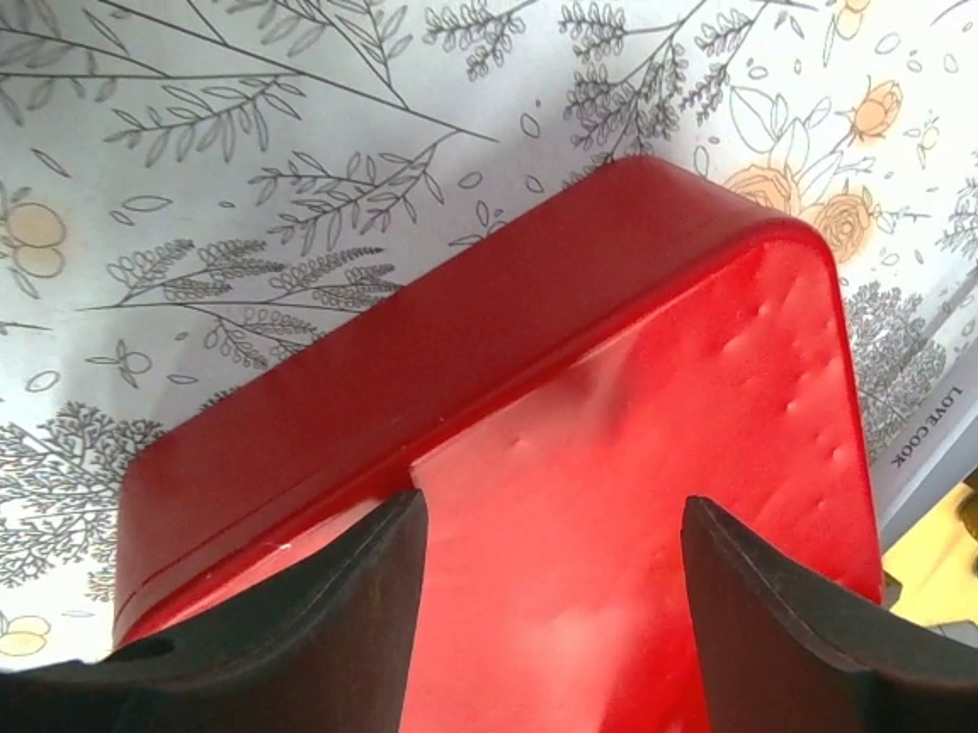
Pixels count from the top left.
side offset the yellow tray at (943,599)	23.5 cm to the right
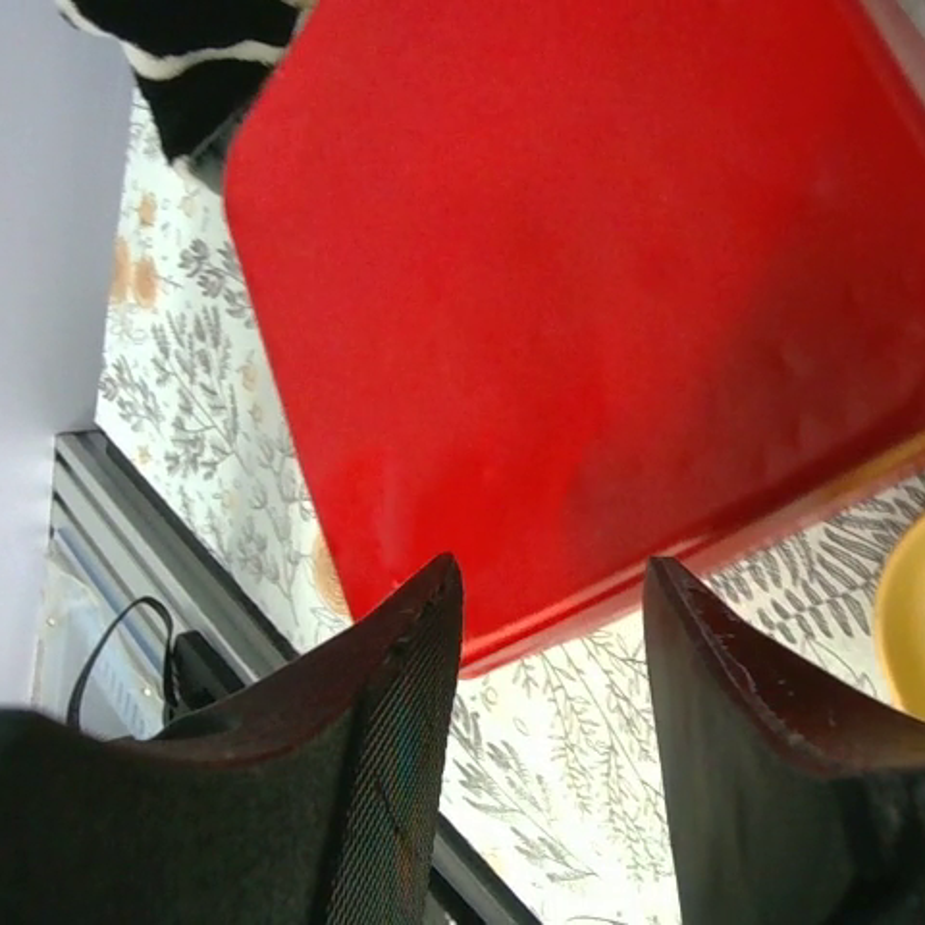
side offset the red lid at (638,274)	1.6 cm to the right
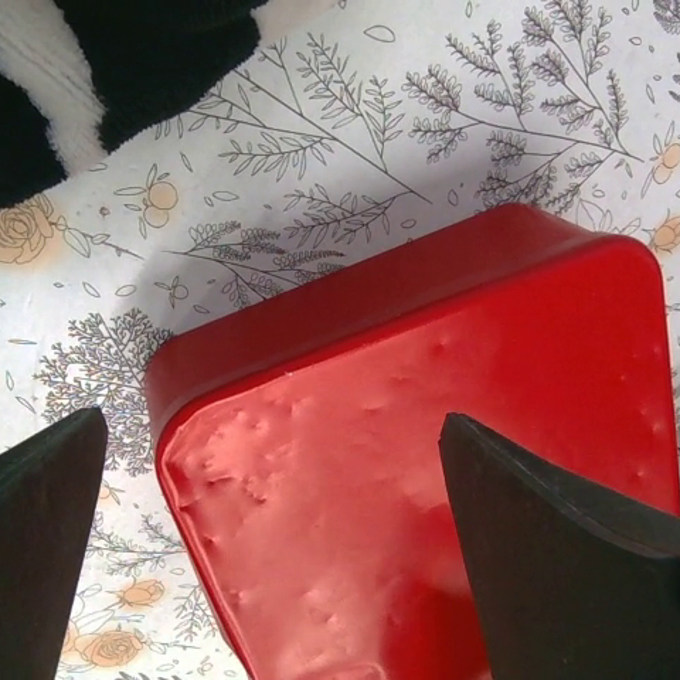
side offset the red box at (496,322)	7.0 cm to the right
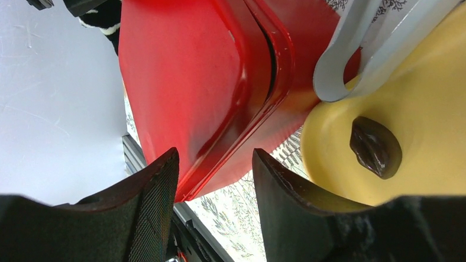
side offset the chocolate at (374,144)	7.7 cm to the right
